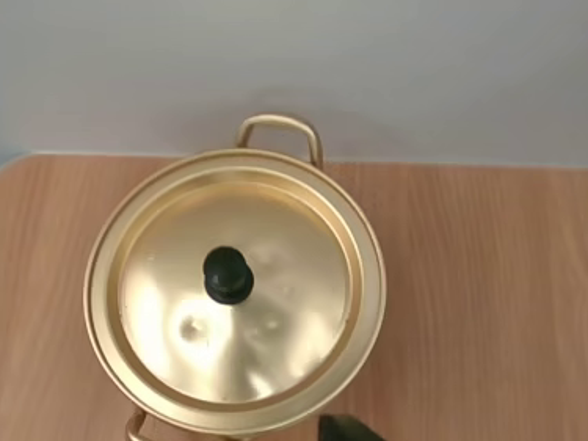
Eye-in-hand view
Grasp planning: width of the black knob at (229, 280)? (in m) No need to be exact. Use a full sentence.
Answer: The black knob at (229, 280) is approximately 0.03 metres in width.
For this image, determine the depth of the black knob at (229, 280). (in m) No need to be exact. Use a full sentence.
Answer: Measured from the camera, the black knob at (229, 280) is 0.32 metres away.
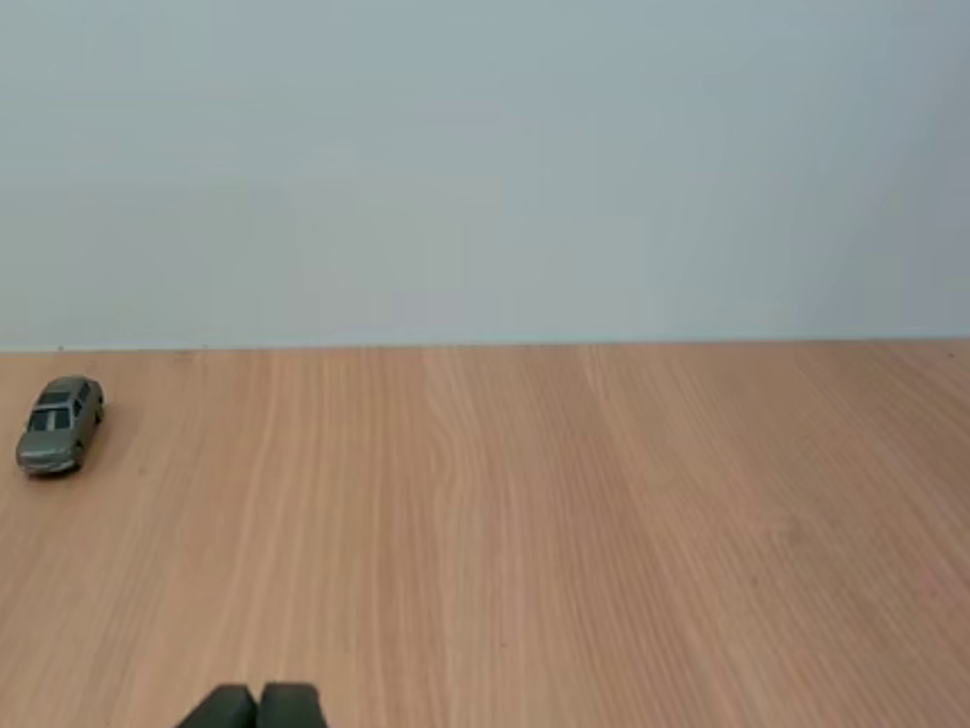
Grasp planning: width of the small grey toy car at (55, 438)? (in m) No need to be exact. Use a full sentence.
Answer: The small grey toy car at (55, 438) is approximately 0.03 metres in width.
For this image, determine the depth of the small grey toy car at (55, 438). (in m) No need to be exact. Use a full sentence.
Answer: Measured from the camera, the small grey toy car at (55, 438) is 0.39 metres away.
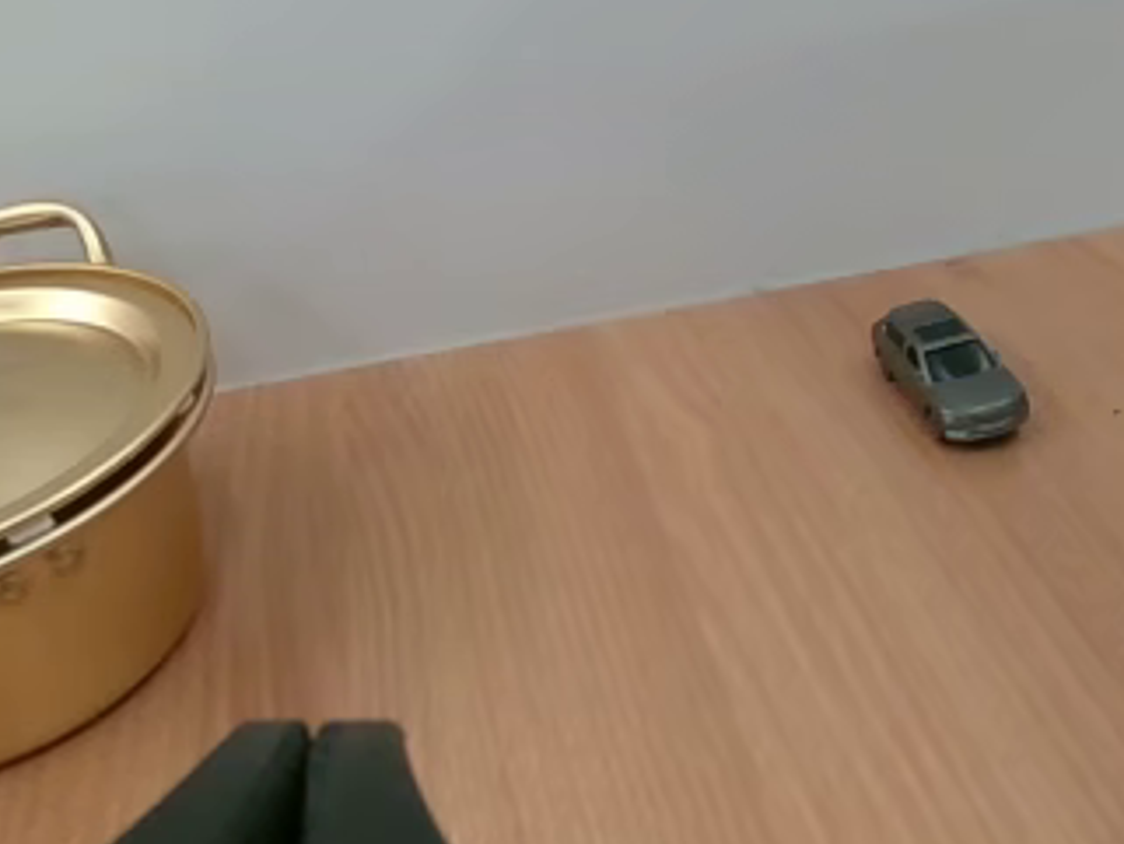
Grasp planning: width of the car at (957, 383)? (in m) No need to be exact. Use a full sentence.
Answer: The car at (957, 383) is approximately 0.03 metres in width.
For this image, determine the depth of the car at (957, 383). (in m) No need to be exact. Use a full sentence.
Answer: Measured from the camera, the car at (957, 383) is 0.40 metres away.
